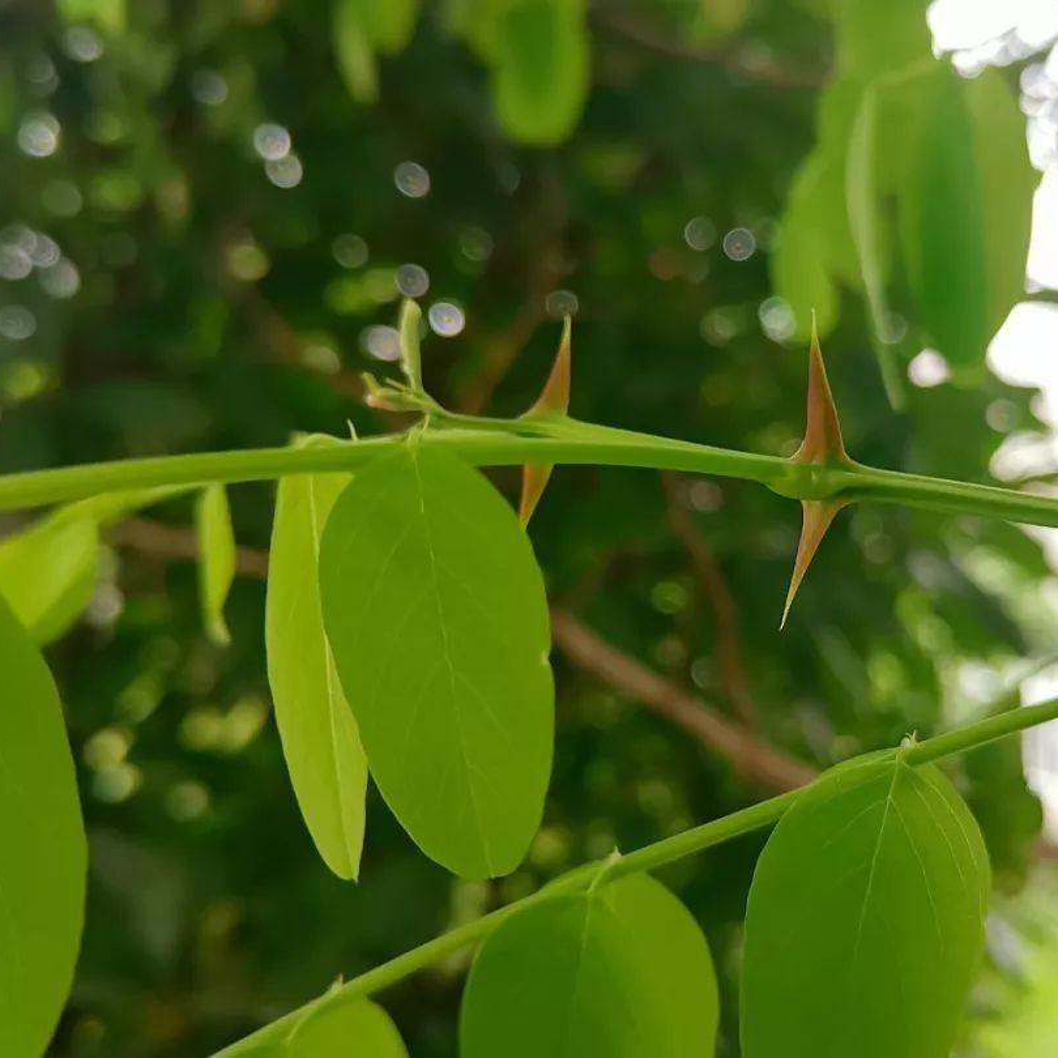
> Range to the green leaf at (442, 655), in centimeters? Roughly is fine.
12 cm.
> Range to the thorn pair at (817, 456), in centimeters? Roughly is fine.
12 cm.
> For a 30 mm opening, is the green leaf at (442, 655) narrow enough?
Yep.
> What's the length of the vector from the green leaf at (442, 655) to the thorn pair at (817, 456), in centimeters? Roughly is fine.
3 cm.
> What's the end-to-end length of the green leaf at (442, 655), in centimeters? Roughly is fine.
4 cm.
